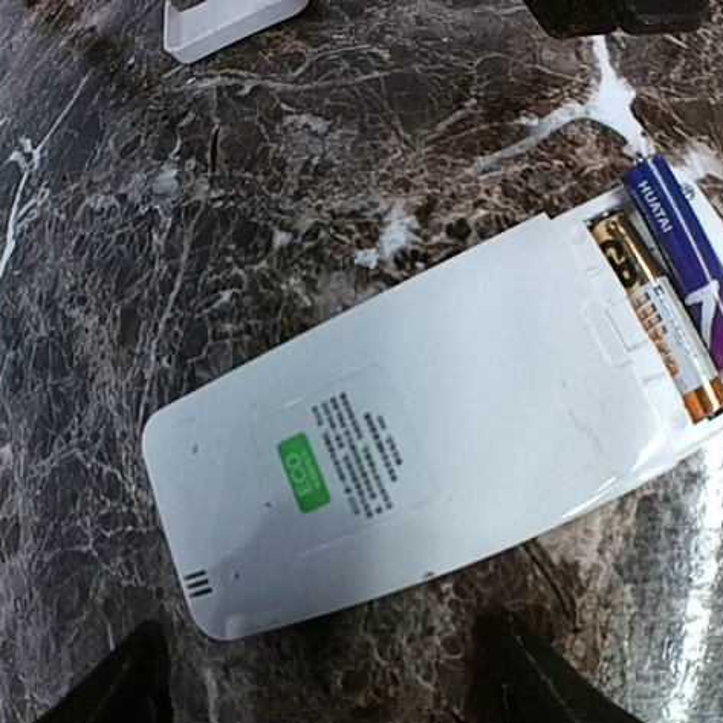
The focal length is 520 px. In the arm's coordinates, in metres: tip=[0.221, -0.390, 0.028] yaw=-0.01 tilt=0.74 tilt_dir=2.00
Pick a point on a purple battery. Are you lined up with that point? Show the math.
Purple battery: at (699, 275)
Spot straight below the gripper: (355, 628)
Offset right in the picture ≈ 0.076 m
Offset up in the picture ≈ 0.064 m
Picture right, in the arm's axes = (cos(yaw), sin(yaw)) = (cos(-0.01), sin(-0.01)) = (1.000, -0.010)
Picture up, in the arm's axes = (-sin(yaw), cos(yaw)) = (0.010, 1.000)
Move = offset right × picture right + offset up × picture up = 0.076 × (1.000, -0.010) + 0.064 × (0.010, 1.000) = (0.077, 0.063) m
Target = tip + move = (0.221, -0.390) + (0.077, 0.063) = (0.298, -0.327) m
Distance to move = √(0.077² + 0.063²) = 0.099 m
Lined up (within 0.02 m)? 0.099 ≥ 0.02, so no
